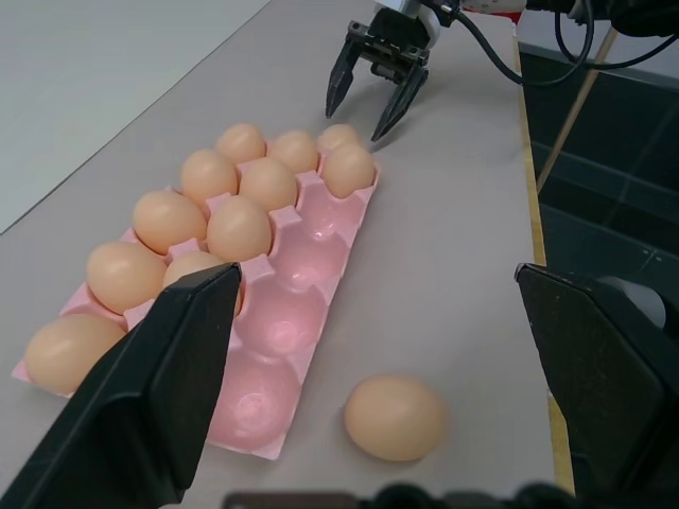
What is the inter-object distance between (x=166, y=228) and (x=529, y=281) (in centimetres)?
21.7

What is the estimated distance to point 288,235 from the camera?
0.855 feet

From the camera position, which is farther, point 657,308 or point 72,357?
point 657,308

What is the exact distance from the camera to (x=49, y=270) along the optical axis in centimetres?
27.3

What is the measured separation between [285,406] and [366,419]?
40mm

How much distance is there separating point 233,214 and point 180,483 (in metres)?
0.191

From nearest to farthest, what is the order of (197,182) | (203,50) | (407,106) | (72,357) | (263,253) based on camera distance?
(72,357), (263,253), (197,182), (407,106), (203,50)

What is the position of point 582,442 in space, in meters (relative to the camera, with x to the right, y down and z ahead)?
(0.045, 0.034, 0.076)

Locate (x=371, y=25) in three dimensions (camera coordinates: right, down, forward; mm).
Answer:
(29, -207, 369)

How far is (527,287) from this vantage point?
9.7cm

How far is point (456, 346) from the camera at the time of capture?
244mm

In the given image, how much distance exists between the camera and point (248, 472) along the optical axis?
193mm

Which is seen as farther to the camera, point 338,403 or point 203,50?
point 203,50

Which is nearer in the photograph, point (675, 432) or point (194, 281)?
point (675, 432)

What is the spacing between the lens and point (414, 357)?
0.238 m

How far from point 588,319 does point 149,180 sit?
13.52 inches

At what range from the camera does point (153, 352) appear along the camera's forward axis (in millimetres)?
64

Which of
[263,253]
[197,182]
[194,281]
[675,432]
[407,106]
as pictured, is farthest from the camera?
[407,106]

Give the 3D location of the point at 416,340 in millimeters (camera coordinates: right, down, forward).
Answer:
(45, 49, 246)

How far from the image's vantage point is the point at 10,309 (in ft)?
0.825

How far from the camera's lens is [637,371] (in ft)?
0.207

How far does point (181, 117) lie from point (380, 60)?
0.657 ft

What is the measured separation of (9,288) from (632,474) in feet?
1.062
